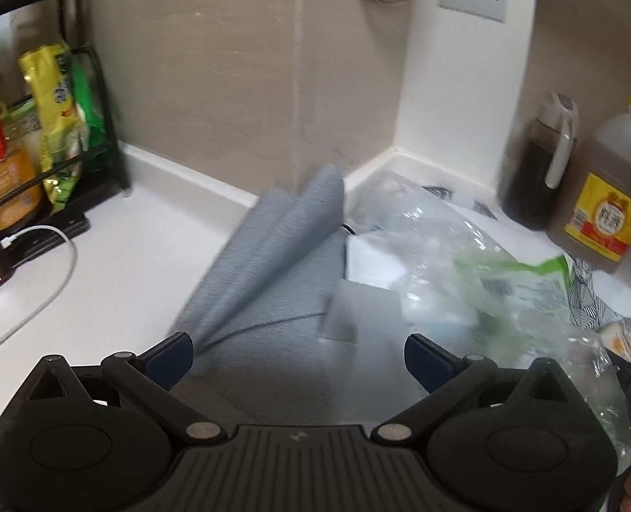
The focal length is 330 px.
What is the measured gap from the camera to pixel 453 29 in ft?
0.94

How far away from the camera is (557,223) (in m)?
0.38

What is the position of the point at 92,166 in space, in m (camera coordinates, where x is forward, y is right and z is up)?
(0.357, -0.302, 0.123)

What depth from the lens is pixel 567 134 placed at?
11.62 inches

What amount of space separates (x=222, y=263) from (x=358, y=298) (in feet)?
0.35

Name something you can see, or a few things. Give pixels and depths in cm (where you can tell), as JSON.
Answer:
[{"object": "bottle rack", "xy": [108, 103]}, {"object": "green-and-white wrapper", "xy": [524, 276], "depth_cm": 23.0}, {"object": "folded grey cloth", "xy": [274, 267], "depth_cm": 25.2}, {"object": "crumpled clear plastic bag", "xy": [475, 271]}]

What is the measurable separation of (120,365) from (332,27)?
0.26 metres

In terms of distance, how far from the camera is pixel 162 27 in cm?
23.8

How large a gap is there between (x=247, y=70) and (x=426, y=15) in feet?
0.80

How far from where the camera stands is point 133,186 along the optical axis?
41.7cm

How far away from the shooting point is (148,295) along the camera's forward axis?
277 millimetres

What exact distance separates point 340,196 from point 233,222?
0.365 ft

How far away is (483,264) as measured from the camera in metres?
0.24

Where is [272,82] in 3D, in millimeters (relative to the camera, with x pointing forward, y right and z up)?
(219, -31, 130)

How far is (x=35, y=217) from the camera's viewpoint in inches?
11.79

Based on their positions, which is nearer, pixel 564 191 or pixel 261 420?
pixel 261 420

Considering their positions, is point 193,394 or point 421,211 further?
point 421,211
